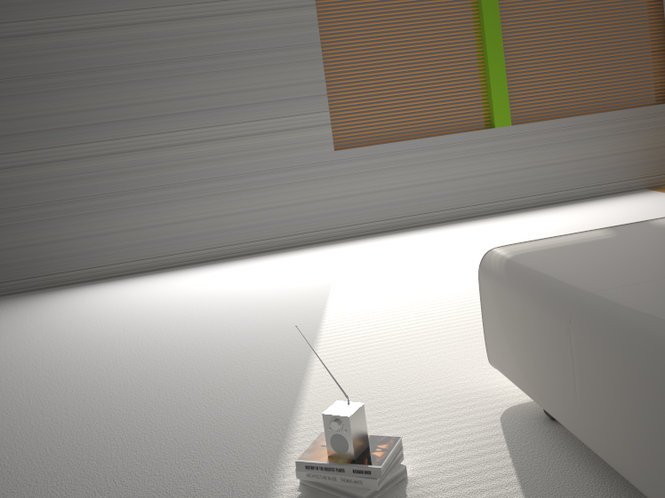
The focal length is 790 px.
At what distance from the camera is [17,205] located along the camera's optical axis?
5.40 meters

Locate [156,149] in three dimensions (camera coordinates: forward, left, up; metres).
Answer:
(5.50, 1.23, 0.70)

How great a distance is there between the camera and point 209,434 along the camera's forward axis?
2853 millimetres

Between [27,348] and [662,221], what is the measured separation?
3.15 metres

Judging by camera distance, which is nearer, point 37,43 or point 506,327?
point 506,327

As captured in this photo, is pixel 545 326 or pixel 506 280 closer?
pixel 545 326

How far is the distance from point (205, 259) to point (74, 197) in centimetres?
100

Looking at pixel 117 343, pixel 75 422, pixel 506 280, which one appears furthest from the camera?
pixel 117 343

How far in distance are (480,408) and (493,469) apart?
41 cm

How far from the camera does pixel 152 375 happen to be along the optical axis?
3536 mm

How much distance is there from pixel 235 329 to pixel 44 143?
2.28 metres

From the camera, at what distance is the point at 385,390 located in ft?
9.91

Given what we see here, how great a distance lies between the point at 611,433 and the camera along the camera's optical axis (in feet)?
6.58

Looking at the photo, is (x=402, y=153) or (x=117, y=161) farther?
(x=402, y=153)

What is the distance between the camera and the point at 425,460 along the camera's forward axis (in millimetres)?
2459

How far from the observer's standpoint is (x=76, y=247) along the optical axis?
5525 mm

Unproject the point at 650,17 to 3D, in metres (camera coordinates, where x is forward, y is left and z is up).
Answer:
(6.09, -2.56, 1.86)

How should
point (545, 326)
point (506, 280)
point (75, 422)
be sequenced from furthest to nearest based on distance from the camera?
point (75, 422), point (506, 280), point (545, 326)

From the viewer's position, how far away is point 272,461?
102 inches

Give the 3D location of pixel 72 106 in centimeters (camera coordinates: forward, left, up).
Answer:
(534, 178, 97)

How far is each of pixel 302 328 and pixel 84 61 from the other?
2.68 metres

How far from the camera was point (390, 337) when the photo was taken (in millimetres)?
3588

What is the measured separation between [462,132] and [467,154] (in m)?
0.17
